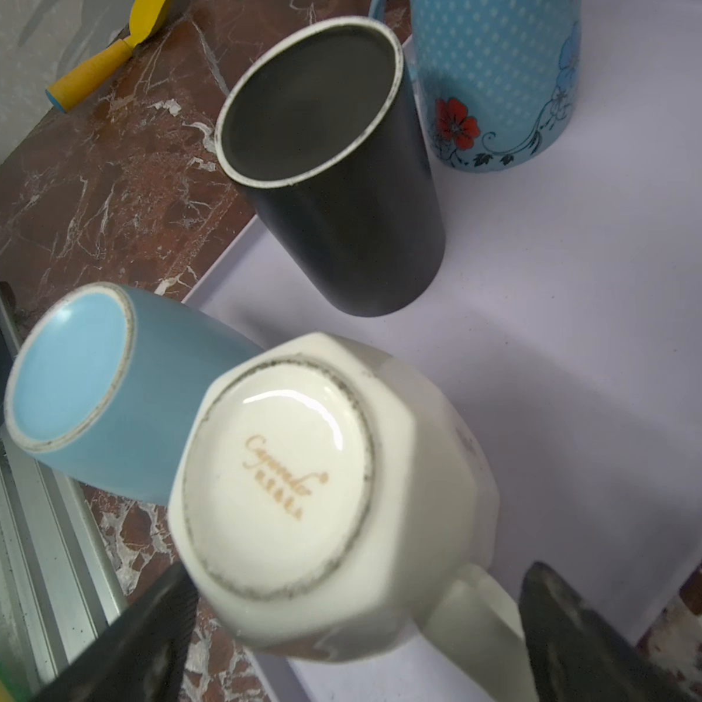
If the left and right halves of the photo were swapped, would the red flower decal end up in the right half?
Answer: no
A cursor meant for the red flower decal was placed on the white mug at pixel <334, 503> by mistake. Which direction, as seen in this photo, corrects it: left or right?
Answer: right
